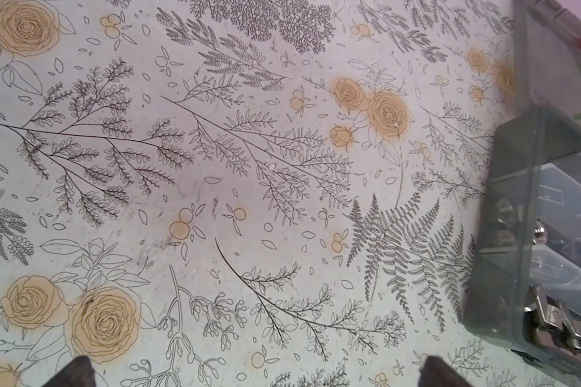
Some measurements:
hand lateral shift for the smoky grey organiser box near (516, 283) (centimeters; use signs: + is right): 18.9
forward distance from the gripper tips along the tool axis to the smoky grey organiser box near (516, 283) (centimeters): 12.2
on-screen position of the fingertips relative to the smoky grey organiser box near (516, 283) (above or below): below
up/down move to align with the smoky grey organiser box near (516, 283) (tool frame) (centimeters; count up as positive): -8.0
